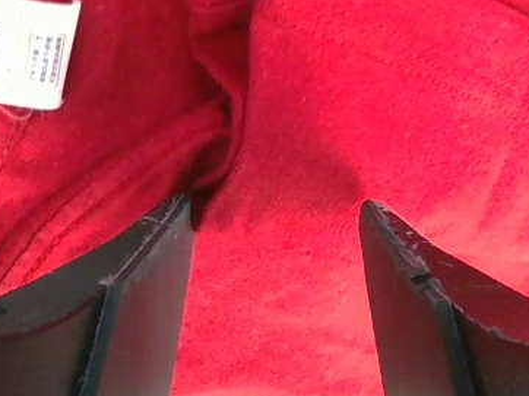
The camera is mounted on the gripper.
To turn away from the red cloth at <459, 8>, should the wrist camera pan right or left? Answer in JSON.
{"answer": "left"}
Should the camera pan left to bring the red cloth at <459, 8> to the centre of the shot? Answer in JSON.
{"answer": "no"}
